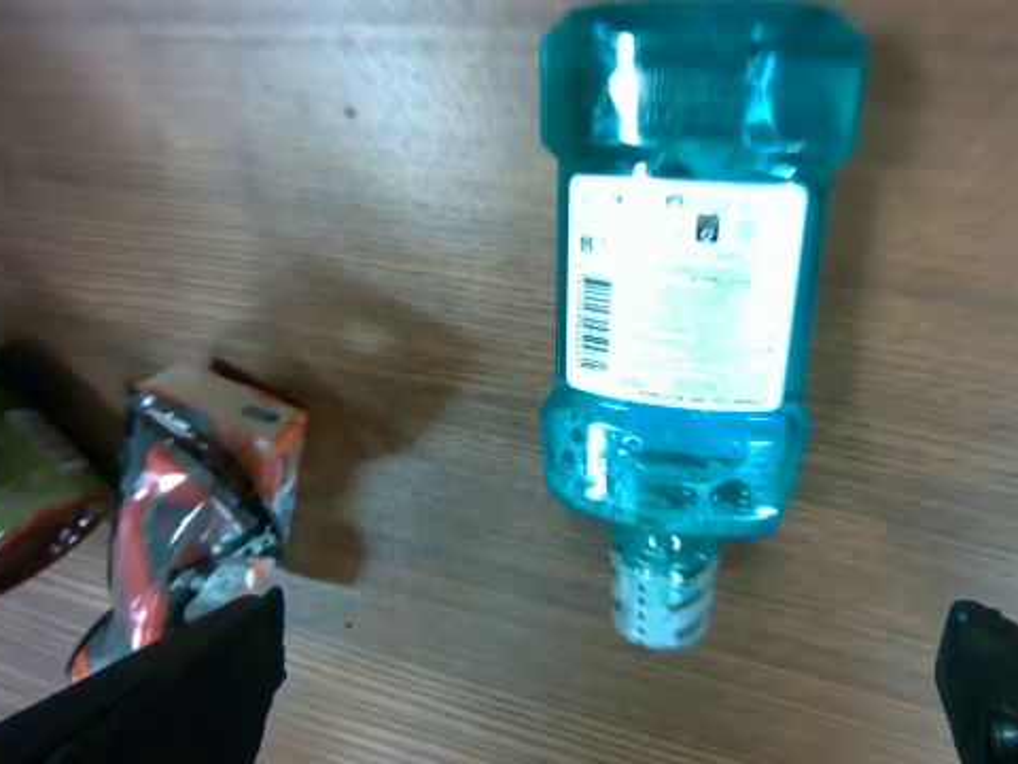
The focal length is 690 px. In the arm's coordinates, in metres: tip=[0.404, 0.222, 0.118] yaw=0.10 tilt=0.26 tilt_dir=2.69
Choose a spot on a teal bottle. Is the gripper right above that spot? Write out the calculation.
Teal bottle: pixel (703, 94)
Where the gripper would land: (681, 426)
Offset right in the image ≈ 0.002 m
Offset up in the image ≈ 0.077 m
Image right, in the arm's axes = (cos(yaw), sin(yaw)) = (cos(0.10), sin(0.10)) = (0.995, 0.100)
Image up, in the arm's axes = (-sin(yaw), cos(yaw)) = (-0.100, 0.995)
Move = offset right · image right + offset up · image up = 0.002 · (0.995, 0.100) + 0.077 · (-0.100, 0.995) = (-0.006, 0.077) m
New position = tip + move = (0.404, 0.222) + (-0.006, 0.077) = (0.398, 0.299) m
Distance to move = √((-0.006)² + 0.077²) = 0.077 m
Lined up (within 0.02 m)? 0.077 ≥ 0.02, so no
